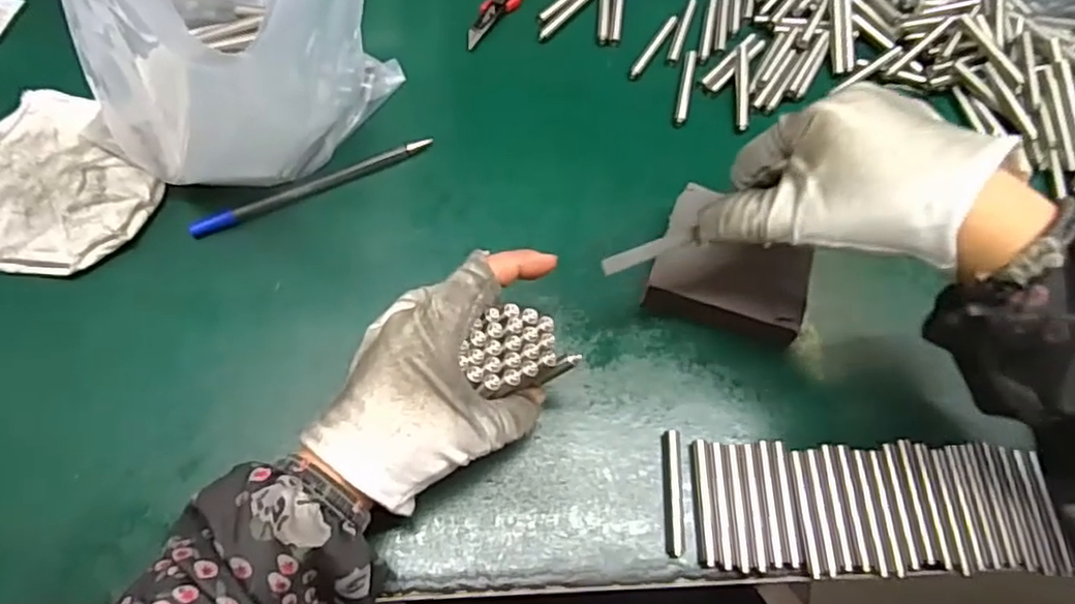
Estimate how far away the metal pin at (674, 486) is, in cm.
33.4
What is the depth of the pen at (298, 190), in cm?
39.5
